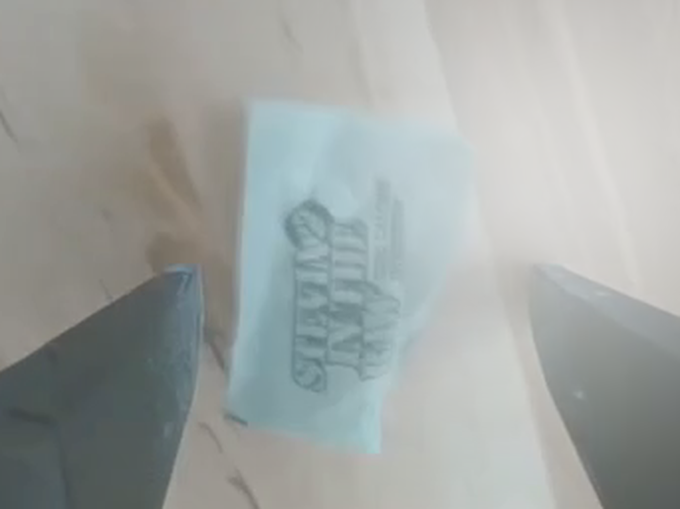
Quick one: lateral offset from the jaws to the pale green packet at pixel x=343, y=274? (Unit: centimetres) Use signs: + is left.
+0.6
